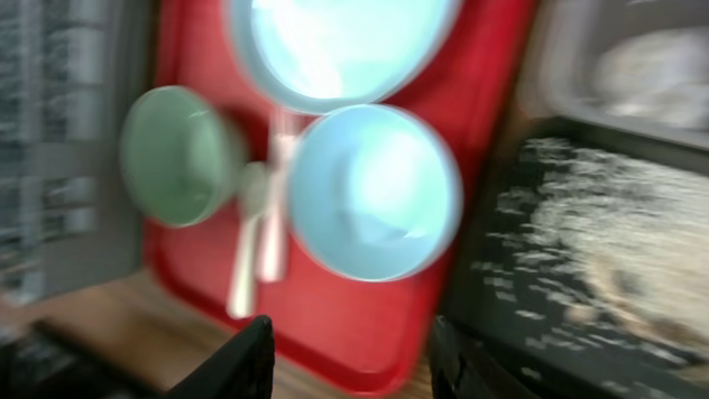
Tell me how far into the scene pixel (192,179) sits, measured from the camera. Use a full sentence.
Pixel (192,179) appears at a camera distance of 0.363m.
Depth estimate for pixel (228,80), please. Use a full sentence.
Pixel (228,80) has a depth from the camera of 0.330m.
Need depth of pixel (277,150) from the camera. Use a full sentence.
The range from the camera to pixel (277,150) is 0.311m.
